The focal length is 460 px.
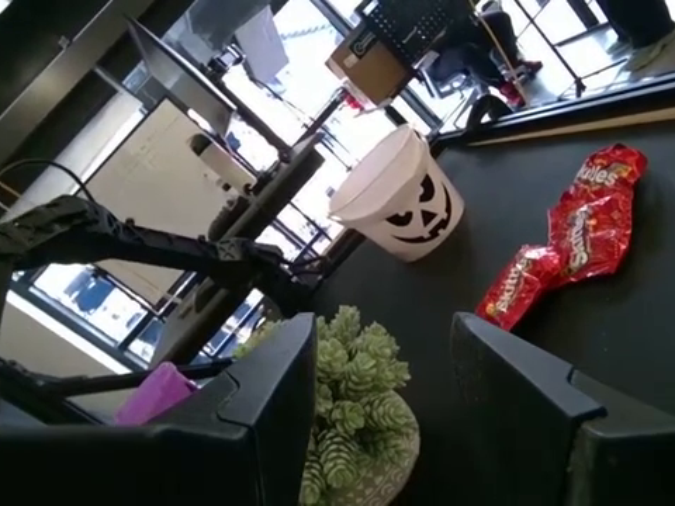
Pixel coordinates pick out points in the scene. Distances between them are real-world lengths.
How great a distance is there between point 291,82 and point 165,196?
1.27 meters

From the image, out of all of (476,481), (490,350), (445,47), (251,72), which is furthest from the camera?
(251,72)

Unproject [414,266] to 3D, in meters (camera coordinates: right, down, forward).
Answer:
(0.094, 0.016, 0.556)

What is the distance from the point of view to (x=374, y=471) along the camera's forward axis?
0.905 feet

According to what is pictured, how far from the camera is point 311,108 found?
3.47 metres

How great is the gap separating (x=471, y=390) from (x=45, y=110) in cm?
390.2

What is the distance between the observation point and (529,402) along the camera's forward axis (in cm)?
6.9

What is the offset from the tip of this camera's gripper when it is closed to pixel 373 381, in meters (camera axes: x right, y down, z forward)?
(0.011, 0.064, 0.185)

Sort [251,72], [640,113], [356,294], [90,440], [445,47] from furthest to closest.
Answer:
[251,72] → [445,47] → [356,294] → [640,113] → [90,440]

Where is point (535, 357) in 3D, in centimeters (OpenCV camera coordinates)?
(3.4, 1.8, 7.8)

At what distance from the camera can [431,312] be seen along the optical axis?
17.88 inches

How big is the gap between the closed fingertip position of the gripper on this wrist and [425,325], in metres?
0.35

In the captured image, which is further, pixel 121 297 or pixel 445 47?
pixel 121 297

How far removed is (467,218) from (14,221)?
0.50m

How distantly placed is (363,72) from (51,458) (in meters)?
2.52

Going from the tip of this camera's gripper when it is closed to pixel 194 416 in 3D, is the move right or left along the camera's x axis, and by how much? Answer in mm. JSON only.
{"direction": "left", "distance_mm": 32}

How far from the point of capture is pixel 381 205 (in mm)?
509

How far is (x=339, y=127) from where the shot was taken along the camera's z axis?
3237 millimetres

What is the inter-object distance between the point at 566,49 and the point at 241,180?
258.5 centimetres

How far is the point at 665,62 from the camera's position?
80.89 inches

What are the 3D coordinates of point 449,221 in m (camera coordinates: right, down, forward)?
(0.133, -0.038, 0.542)

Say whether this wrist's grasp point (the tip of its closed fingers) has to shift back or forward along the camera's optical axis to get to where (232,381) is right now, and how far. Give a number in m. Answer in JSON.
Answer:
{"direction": "back", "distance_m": 0.038}

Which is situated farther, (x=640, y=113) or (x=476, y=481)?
(x=640, y=113)

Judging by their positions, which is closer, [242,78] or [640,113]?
[640,113]

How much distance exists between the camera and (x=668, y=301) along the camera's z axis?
0.26 meters

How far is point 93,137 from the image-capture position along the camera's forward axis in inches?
131.57

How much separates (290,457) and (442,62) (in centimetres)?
273.1
